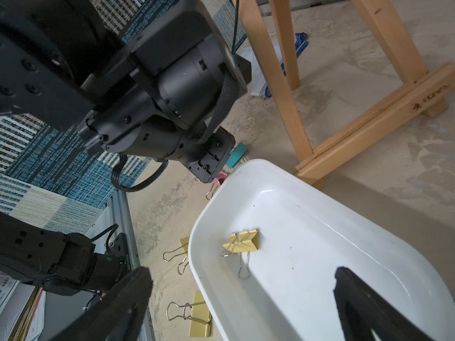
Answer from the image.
What's the along-axis gap between the gripper tips and the yellow clip at x=244, y=243?
13.8 cm.
